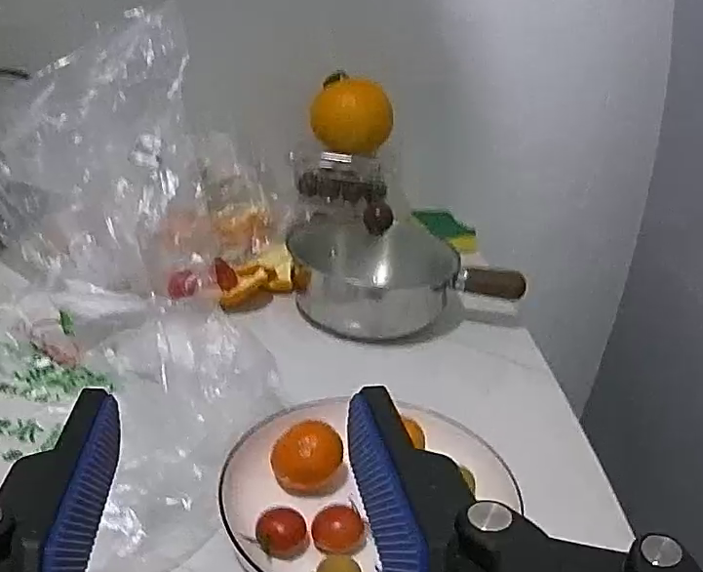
Distance of the brown handle at pixel (494, 282) from the lens? -> 561 mm.
If I drew a straight line from the white bench at pixel (494, 375) to the brown handle at pixel (494, 282), how long would it be? -> 91 mm.
What is the direct line distance between the surface at (222, 73) and the surface at (97, 223)? -> 329 mm.
How far is the surface at (426, 303) from the surface at (154, 328)? -> 242 mm.
Do you think the white bench at pixel (494, 375) or the surface at (457, 80) is closer to the camera? -> The white bench at pixel (494, 375).
Tell me the distance between the surface at (644, 369) and the surface at (457, 80). -> 433 mm.
